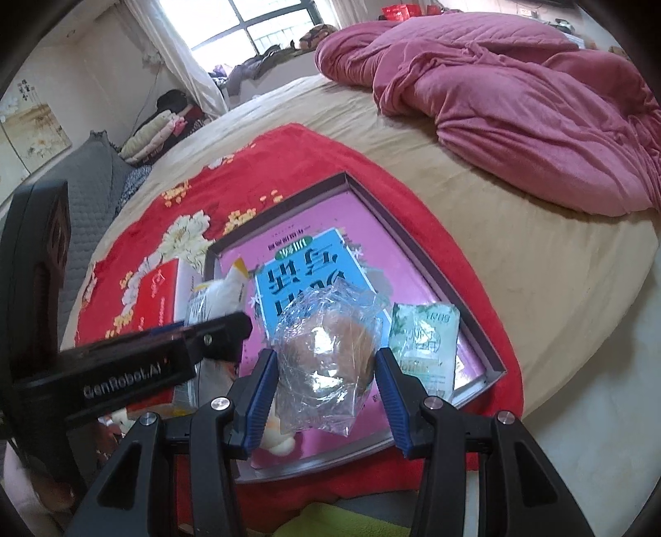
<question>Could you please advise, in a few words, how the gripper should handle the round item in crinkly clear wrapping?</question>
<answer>Grip it gently, without squashing it.</answer>
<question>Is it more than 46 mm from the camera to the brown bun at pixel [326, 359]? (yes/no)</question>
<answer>Yes.</answer>
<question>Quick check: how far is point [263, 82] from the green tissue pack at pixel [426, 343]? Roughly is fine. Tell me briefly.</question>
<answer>The straight-line distance between point [263, 82] and the green tissue pack at pixel [426, 343] is 2985 mm.</answer>
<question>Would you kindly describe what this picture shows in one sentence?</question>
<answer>A black gripper with blue pads reaches towards a brown item in clear wrapping, which is above a purple tray or box on a red floral cloth, with a bed and a rumpled pink quilt behind.</answer>
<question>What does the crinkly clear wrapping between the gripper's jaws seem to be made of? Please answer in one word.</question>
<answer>Plastic</answer>
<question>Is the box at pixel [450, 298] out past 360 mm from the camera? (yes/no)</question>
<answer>No.</answer>
